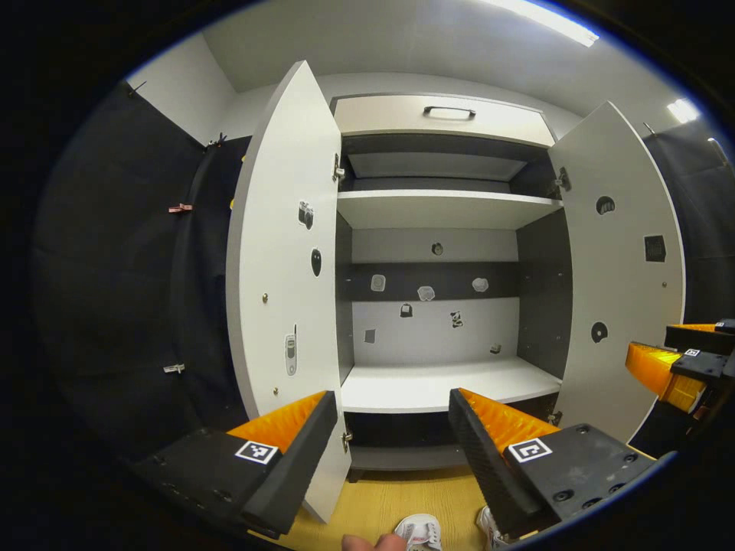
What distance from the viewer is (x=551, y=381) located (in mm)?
377

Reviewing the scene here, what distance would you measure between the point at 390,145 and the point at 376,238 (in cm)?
29.4

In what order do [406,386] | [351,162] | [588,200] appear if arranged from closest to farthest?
[588,200] < [406,386] < [351,162]

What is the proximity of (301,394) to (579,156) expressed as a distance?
25.37 inches

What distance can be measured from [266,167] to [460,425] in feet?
0.884

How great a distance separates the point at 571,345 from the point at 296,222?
0.540 m

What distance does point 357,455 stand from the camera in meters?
0.422

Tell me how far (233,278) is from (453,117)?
568 mm

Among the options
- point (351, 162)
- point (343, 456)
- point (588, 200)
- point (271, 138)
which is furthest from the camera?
point (351, 162)

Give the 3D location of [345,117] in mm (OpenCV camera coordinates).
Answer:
(-60, -406, 447)

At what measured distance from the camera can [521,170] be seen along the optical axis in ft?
1.801

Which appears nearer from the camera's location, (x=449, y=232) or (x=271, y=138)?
(x=271, y=138)

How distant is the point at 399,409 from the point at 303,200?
421 millimetres

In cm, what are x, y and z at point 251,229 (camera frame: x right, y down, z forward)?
(-9.6, -4.2, 18.2)

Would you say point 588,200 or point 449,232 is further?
point 449,232

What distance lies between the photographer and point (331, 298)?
405 mm

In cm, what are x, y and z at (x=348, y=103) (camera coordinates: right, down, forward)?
(-5.9, -46.9, 45.1)

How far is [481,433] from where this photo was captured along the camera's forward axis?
8.2cm

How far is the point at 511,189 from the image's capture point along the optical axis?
25.12 inches

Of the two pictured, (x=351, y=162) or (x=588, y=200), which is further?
(x=351, y=162)

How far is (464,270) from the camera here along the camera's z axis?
0.650 meters

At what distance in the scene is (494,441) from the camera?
0.239 feet

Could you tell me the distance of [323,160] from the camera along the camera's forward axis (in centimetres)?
35.6
